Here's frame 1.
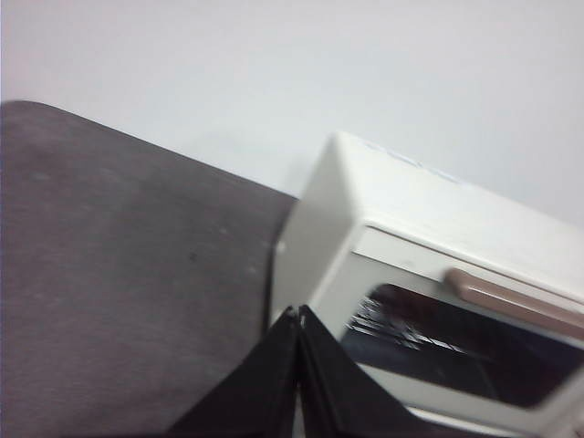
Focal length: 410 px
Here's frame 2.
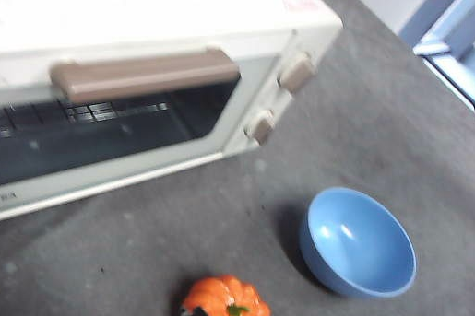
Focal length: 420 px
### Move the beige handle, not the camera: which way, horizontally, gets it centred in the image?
right

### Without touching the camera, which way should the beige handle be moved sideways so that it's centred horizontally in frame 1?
left

